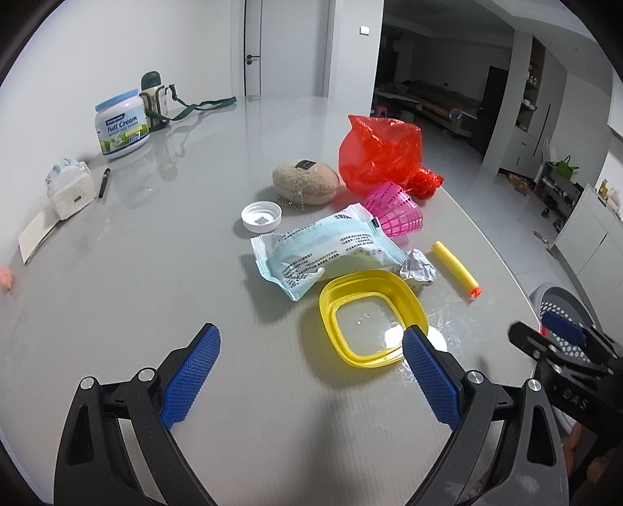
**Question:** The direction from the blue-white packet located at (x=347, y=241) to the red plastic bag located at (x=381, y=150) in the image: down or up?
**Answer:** Up

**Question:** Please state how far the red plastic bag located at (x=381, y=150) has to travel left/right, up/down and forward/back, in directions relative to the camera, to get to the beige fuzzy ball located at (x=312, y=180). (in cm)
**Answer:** Left by 7.4 centimeters / down by 3.6 centimeters / forward by 0.6 centimeters

